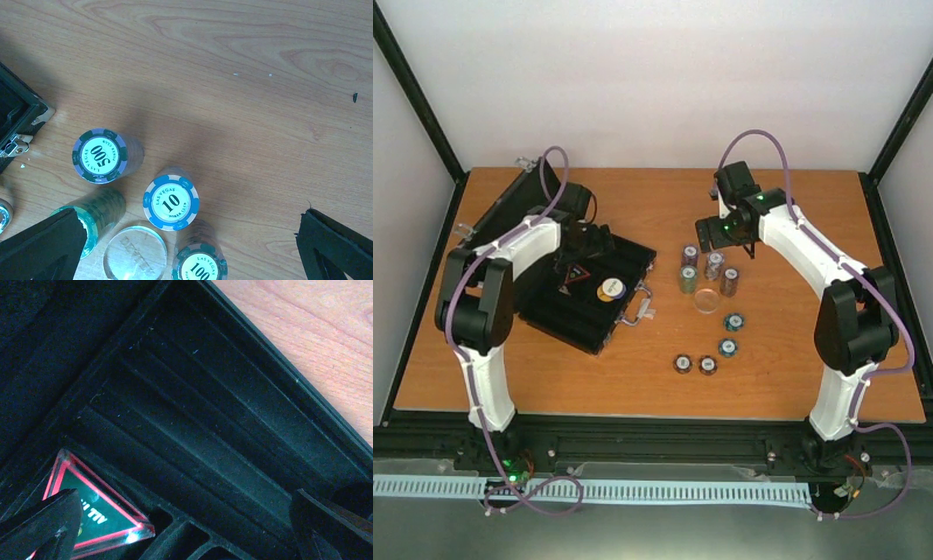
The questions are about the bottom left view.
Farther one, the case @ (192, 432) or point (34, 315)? The case @ (192, 432).
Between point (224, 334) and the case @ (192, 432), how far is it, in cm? 6.0 centimeters.
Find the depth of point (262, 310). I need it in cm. 14.7 centimeters.
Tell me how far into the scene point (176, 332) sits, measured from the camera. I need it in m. 0.128 meters.
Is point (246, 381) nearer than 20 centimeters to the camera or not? Yes.
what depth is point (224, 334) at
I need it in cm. 13.3 centimeters.
